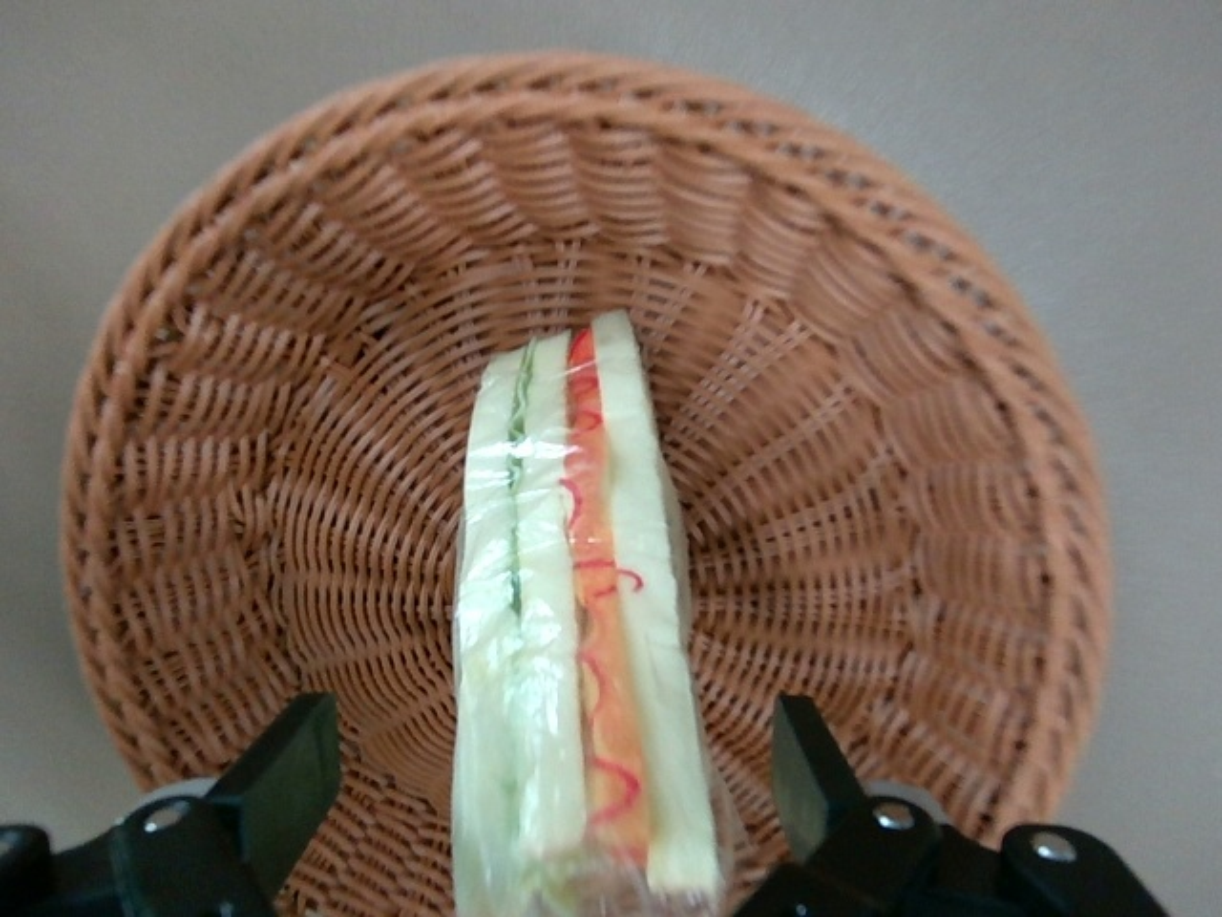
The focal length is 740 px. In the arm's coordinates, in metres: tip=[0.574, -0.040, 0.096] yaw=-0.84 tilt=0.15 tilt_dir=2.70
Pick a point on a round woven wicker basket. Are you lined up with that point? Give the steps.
Round woven wicker basket: at (917, 480)
Going straight down, the gripper lands at: (561, 705)
Gap right in the picture ≈ 0.091 m
Gap up in the picture ≈ 0.035 m
Picture right, in the arm's axes = (cos(yaw), sin(yaw)) = (cos(-0.84), sin(-0.84)) = (0.667, -0.745)
Picture up, in the arm's axes = (-sin(yaw), cos(yaw)) = (0.745, 0.667)
Move = gap right × picture right + gap up × picture up = 0.091 × (0.667, -0.745) + 0.035 × (0.745, 0.667) = (0.087, -0.044) m
New position = tip + move = (0.574, -0.040) + (0.087, -0.044) = (0.661, -0.084) m
Length of the move = √(0.087² + (-0.044)²) = 0.097 m
Lined up (within 0.02 m)? 0.097 ≥ 0.02, so no
